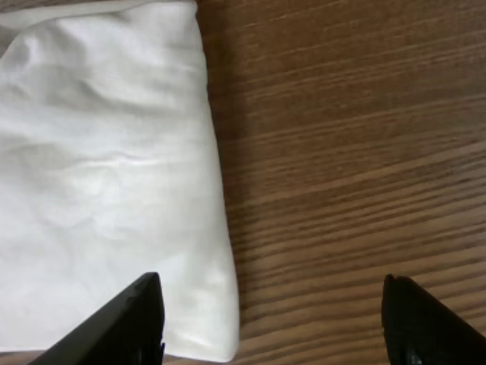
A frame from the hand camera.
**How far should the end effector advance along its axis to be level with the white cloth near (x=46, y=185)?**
10.2cm.

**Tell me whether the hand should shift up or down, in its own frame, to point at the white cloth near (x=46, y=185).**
Down.

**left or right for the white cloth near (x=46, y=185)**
Left.

